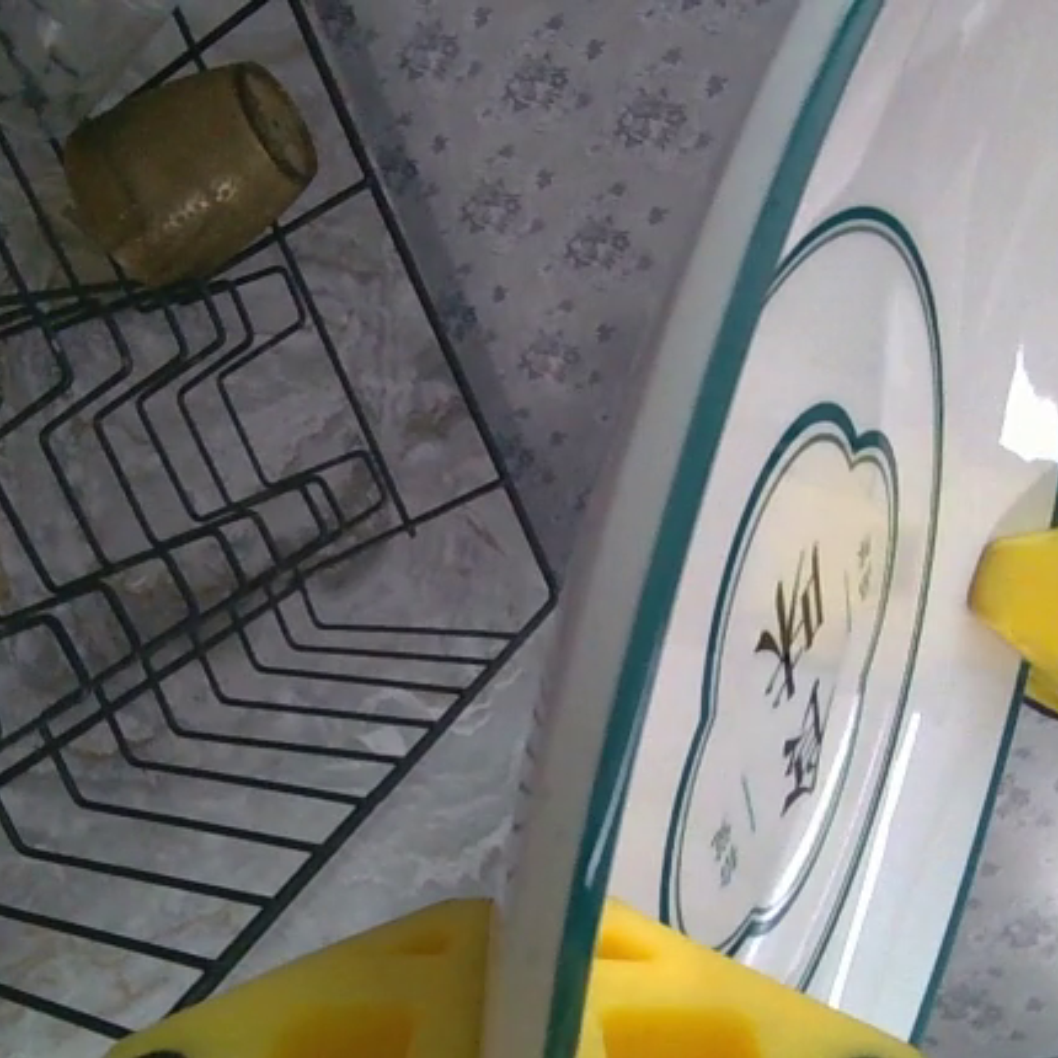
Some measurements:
Physically, the tan cup is about ten centimetres in length.
Of the tan cup and the white plate at pixel (x=771, y=739), the one nearer the lens is the white plate.
